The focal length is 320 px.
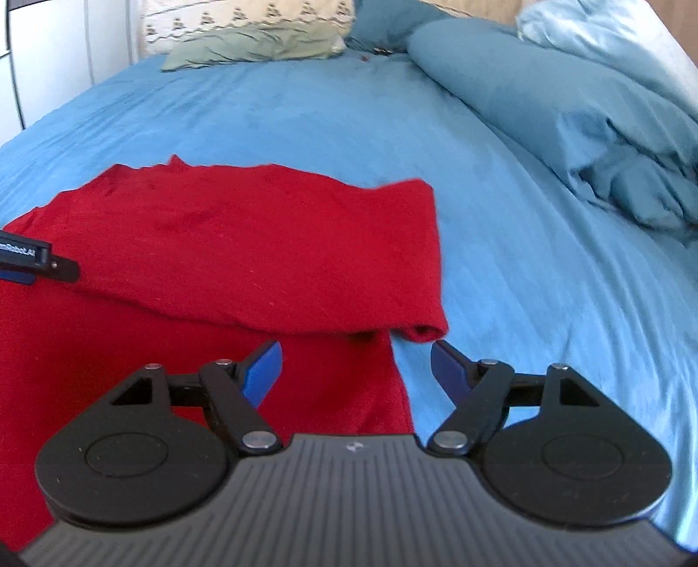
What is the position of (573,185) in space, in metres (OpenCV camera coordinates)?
(0.274, -0.118, 0.328)

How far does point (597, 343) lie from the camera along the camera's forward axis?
0.628 feet

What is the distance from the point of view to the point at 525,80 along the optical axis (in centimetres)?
38.0

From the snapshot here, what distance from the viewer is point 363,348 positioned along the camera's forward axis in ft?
0.573

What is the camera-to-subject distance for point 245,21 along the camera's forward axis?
101.2cm

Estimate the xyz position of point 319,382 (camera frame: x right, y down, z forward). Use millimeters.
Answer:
(-18, 53, 159)

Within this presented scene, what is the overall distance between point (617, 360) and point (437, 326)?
155mm

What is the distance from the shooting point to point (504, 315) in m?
0.210

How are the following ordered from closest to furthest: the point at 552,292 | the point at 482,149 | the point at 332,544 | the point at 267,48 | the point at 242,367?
the point at 332,544 < the point at 242,367 < the point at 552,292 < the point at 482,149 < the point at 267,48

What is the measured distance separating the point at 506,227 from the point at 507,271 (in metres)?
0.066

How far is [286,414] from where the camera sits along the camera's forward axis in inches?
5.72

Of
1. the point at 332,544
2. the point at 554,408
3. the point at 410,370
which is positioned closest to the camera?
the point at 332,544

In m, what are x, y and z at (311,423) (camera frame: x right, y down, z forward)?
(-0.021, 0.069, 0.143)

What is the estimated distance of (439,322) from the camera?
7.03 inches

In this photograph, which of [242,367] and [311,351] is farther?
[311,351]

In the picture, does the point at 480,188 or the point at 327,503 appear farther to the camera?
the point at 480,188

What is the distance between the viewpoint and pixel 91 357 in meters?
0.137

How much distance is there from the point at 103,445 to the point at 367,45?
1381 millimetres

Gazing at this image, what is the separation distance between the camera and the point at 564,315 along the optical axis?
21.1cm

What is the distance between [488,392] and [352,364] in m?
0.100

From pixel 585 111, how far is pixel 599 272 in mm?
209

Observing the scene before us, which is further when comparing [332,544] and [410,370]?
[410,370]

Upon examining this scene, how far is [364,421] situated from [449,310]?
99mm
